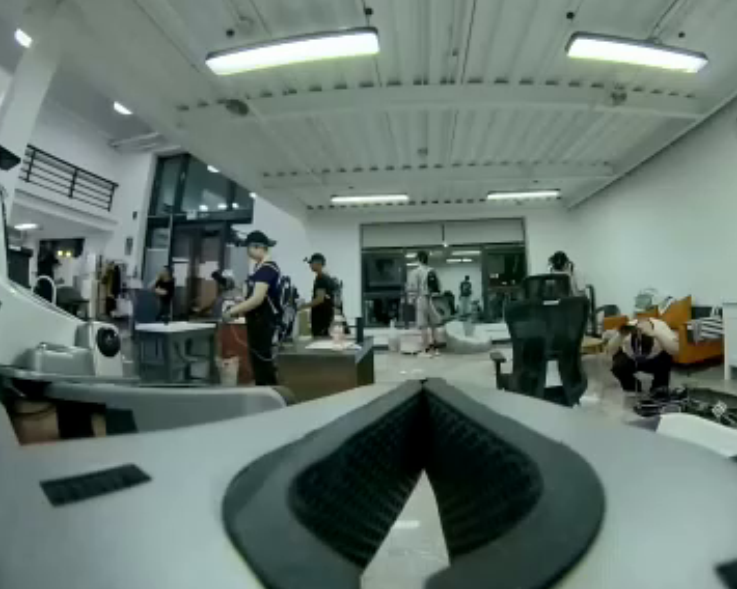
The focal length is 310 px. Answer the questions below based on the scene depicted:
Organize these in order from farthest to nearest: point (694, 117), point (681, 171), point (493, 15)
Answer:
point (681, 171) > point (694, 117) > point (493, 15)

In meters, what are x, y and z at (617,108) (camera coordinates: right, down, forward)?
(2.315, -1.673, 2.016)

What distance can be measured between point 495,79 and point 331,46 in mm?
1559

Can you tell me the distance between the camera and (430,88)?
7.623ft

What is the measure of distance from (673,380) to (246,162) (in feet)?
18.889

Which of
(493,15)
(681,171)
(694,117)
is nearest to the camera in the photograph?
(493,15)

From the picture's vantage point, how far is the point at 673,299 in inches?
113.54

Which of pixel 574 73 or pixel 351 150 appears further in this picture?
pixel 351 150

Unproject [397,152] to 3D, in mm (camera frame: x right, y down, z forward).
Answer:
(344, -1852, 3816)

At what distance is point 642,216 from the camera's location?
131.49 inches

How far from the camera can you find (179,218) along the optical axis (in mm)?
5428

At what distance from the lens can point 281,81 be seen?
2.386 m

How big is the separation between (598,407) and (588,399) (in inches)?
7.97

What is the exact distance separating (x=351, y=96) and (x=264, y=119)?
2.904ft

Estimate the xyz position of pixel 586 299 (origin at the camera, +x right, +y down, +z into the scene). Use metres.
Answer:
(1.252, 0.078, 1.574)

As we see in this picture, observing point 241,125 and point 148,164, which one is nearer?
point 241,125

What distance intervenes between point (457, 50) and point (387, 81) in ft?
2.336

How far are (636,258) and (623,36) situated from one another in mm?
3403

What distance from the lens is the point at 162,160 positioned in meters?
5.429

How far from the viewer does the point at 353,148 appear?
3.726 metres

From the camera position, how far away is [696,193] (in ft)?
7.493

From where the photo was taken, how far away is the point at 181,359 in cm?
324.0

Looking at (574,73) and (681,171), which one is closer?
(574,73)
